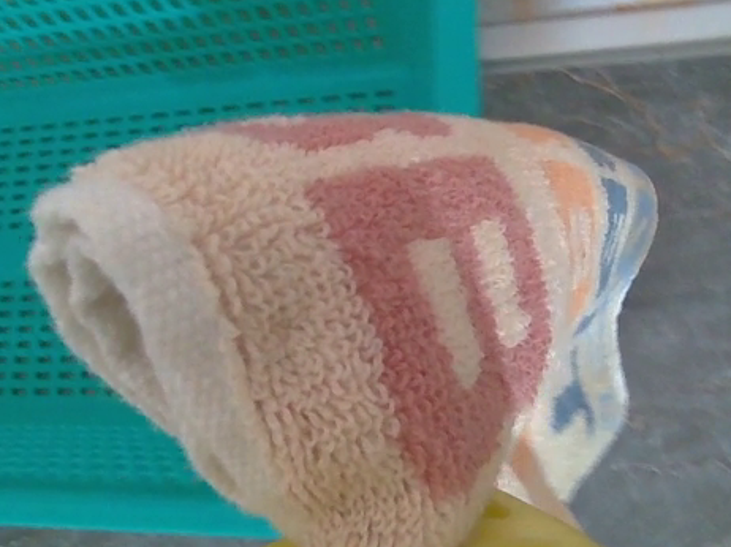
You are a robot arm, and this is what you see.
z offset the basket wall at pixel x=442, y=5 from the folded towel at pixel x=348, y=369 = 0.168 m.
the point at x=196, y=94 → the folded towel at pixel x=348, y=369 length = 0.344 m.
closer to camera (the point at x=435, y=432 vs the point at x=196, y=94) = The point at x=435, y=432.
